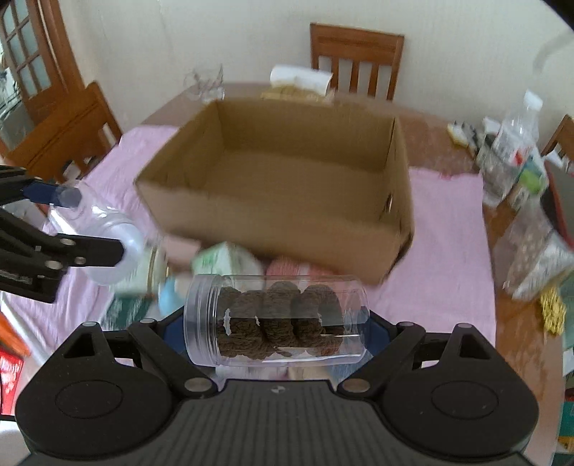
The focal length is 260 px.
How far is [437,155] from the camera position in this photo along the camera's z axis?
0.442 meters

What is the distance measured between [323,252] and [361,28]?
1064 millimetres

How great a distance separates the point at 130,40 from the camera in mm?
1036

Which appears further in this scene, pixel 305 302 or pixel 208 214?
pixel 208 214

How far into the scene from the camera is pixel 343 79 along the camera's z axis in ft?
3.141

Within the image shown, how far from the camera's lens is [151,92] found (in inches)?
52.49

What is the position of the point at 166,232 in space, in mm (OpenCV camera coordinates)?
(-144, -17, 328)

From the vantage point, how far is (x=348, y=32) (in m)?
0.780

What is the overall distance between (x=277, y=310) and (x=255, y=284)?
17 millimetres

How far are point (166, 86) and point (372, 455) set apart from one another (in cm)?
171.6

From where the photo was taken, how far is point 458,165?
425mm

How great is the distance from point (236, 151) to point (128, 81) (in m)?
1.528

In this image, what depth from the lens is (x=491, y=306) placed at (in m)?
0.258

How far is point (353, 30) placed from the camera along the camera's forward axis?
30.22 inches

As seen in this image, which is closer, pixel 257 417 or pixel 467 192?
pixel 257 417

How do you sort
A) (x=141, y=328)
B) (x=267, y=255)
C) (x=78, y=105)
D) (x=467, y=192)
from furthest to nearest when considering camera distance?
(x=78, y=105) > (x=467, y=192) > (x=267, y=255) > (x=141, y=328)

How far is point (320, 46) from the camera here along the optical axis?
2.798 ft

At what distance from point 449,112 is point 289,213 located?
116.9cm

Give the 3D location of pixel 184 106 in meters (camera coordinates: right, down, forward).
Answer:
(-0.243, -0.367, 0.605)

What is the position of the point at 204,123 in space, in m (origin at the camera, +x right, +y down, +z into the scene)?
(-0.110, -0.185, 0.364)

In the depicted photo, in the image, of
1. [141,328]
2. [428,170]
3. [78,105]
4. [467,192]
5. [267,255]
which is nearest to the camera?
[141,328]

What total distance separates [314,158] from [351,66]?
81.0 cm

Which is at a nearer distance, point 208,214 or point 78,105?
point 208,214
